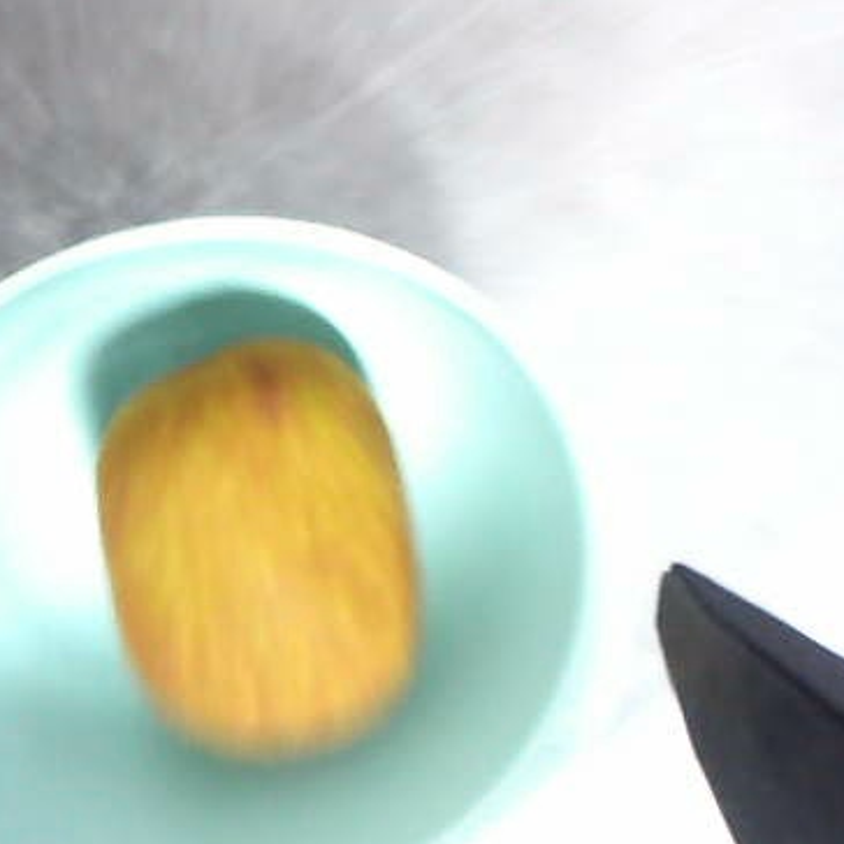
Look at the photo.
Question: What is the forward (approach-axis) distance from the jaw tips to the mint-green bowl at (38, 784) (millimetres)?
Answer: About 44 mm

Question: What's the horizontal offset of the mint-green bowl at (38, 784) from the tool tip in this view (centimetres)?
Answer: 4.7 cm to the left

